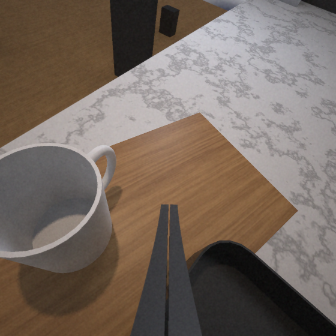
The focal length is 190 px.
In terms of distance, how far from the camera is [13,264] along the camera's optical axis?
185mm

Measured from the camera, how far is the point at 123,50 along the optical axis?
1.611 m

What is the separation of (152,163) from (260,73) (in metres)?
0.423

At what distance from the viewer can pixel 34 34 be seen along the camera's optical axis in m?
2.004

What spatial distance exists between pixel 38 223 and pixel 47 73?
1.989 metres

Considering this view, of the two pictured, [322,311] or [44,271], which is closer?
[44,271]

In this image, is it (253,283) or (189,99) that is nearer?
(253,283)

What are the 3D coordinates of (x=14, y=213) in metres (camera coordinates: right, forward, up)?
(-0.136, 0.166, -0.040)

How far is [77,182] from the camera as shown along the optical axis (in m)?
0.197

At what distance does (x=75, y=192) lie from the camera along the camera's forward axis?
0.217 metres

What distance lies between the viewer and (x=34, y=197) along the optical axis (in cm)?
18.5

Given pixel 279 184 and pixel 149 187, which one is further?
pixel 279 184

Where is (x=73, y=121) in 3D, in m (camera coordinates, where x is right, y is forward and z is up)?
(-0.150, 0.299, 0.075)

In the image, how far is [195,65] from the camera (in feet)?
1.511

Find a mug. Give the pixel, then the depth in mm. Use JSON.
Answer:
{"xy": [55, 206], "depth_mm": 218}

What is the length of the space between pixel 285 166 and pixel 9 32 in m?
2.830

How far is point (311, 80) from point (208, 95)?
0.354 meters

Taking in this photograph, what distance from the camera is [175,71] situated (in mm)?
430
